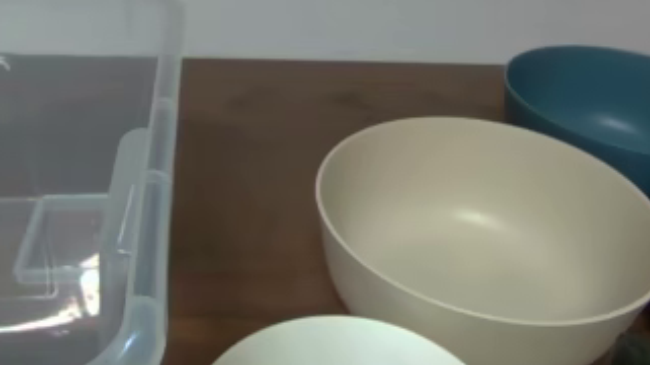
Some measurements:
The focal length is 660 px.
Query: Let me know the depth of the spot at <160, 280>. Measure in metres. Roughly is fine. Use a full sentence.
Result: The distance from the camera to the spot at <160, 280> is 0.17 m.
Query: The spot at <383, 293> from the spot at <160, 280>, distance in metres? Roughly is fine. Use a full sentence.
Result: The spot at <383, 293> and the spot at <160, 280> sit about 0.13 m from each other.
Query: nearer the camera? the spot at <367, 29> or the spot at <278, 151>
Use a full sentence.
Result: From the camera's viewpoint, the closer of the spot at <367, 29> and the spot at <278, 151> is the spot at <278, 151>.
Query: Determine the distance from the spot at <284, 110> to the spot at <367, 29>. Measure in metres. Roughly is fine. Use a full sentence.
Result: A string stretched from the spot at <284, 110> to the spot at <367, 29> would measure 0.13 m.
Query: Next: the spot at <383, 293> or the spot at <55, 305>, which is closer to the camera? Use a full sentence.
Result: Checking the spot at <383, 293> against the spot at <55, 305>, the one with less depth is the spot at <383, 293>.
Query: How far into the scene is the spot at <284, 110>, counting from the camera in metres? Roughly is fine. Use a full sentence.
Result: Looking through the camera, the spot at <284, 110> is about 0.53 m away.
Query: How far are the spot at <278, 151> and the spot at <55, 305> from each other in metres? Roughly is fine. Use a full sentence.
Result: The distance of the spot at <278, 151> from the spot at <55, 305> is about 0.20 m.
